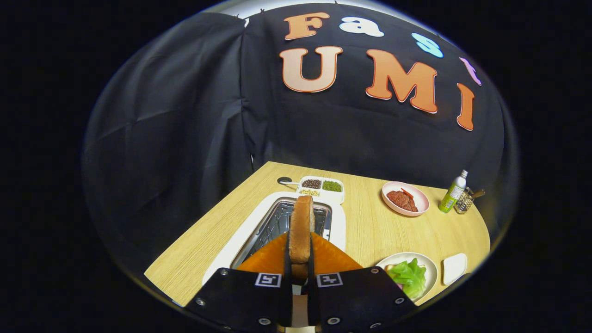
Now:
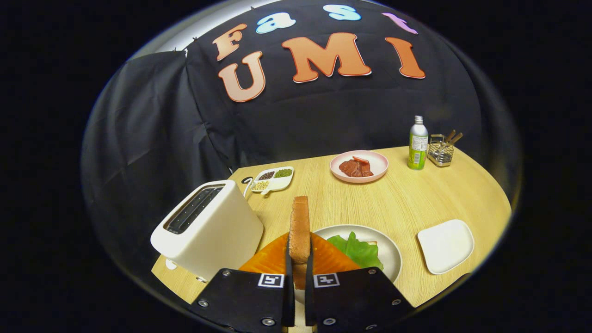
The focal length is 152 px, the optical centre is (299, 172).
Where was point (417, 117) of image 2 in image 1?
[464, 171]
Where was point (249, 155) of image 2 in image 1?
[276, 148]
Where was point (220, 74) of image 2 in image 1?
[282, 54]
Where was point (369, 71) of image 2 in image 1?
[435, 110]
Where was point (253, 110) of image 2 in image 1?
[305, 104]
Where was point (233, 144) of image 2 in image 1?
[264, 131]
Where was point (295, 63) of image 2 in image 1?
[374, 75]
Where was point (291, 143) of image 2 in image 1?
[333, 151]
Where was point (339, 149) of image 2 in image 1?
[378, 173]
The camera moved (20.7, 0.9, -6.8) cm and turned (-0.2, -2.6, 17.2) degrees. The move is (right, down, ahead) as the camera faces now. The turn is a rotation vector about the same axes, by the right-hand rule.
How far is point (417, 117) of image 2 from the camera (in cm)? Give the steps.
Same point in image 1: (464, 171)
Lens distortion: too large to triangulate
Estimated depth ≈ 32.8 cm
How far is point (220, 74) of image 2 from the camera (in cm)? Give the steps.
Same point in image 1: (282, 54)
Lens distortion: too large to triangulate
Estimated depth ≈ 63.6 cm
